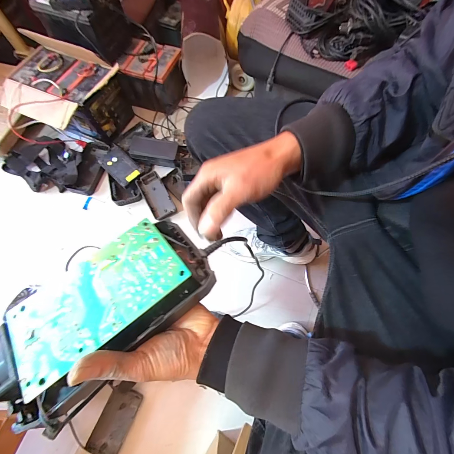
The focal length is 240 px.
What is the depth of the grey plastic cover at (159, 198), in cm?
87.4
